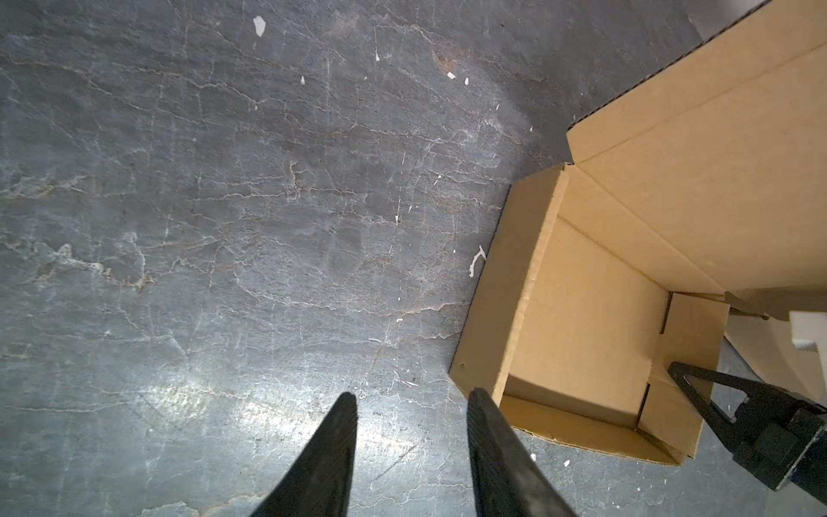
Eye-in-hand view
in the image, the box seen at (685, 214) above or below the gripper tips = above
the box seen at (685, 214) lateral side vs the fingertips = right
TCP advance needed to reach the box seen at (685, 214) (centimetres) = 12.3
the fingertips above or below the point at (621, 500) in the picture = above
